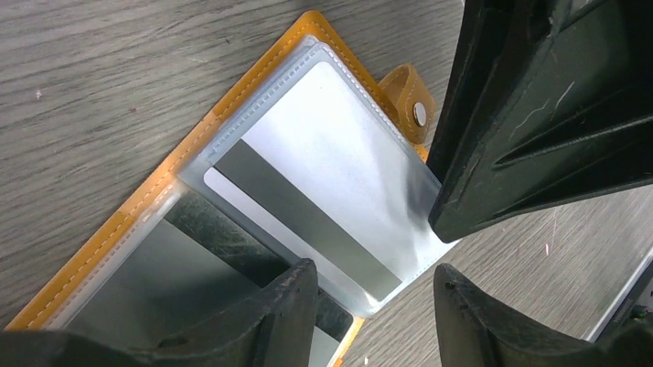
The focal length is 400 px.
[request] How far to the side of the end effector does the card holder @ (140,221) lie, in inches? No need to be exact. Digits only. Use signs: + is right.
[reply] -3
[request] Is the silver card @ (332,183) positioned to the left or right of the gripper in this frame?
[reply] left
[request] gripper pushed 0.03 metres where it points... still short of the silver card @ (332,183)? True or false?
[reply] false
